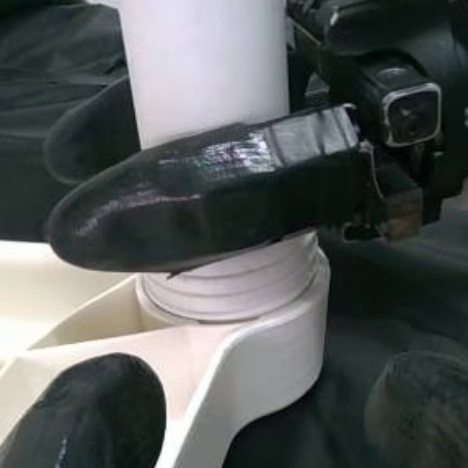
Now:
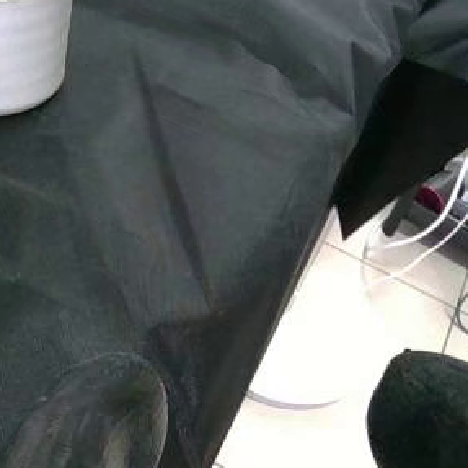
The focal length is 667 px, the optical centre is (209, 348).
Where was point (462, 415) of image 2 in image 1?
on the gripper
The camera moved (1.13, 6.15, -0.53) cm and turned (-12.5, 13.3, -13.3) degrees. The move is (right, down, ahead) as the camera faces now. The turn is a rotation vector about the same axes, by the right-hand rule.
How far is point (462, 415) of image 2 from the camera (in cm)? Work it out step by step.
Match in image 1: it moves with the camera, so can't triangulate
Depth ~ 7.7 cm
